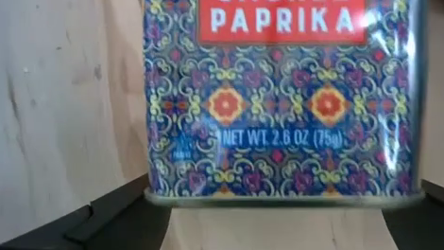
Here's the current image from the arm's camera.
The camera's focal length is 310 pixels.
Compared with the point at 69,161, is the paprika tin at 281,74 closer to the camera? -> yes
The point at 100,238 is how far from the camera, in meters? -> Estimated at 0.065 m.
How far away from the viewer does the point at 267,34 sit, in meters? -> It's 0.065 m away.
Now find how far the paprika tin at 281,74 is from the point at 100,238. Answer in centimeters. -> My estimate is 5.0 cm.
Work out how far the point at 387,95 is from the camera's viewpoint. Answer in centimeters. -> Maybe 6.1 cm.
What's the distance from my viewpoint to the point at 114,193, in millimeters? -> 83 mm from the camera.
